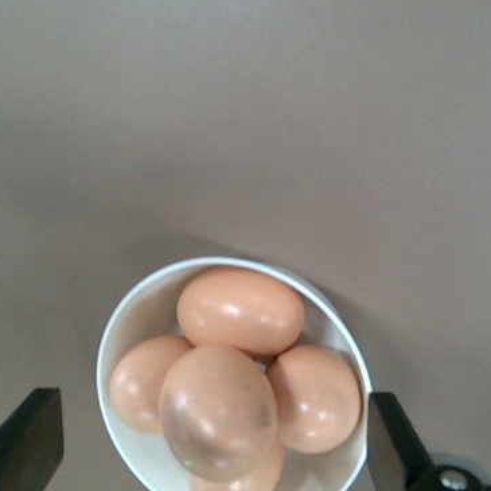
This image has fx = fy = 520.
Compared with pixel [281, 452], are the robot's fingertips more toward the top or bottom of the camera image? The robot's fingertips are nearer the top of the camera image than pixel [281, 452].
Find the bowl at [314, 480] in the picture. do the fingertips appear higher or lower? In the picture, the fingertips appear higher than the bowl at [314, 480].
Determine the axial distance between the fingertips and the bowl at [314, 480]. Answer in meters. 0.05 m or so.
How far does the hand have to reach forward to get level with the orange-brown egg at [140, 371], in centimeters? About 6 cm along the axis.
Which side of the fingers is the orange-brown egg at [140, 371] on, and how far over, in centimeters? Just about 4 cm left.
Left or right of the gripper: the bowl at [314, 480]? Right for the bowl at [314, 480].
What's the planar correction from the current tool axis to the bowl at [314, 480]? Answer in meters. Go 0.04 m right and 0.06 m down.
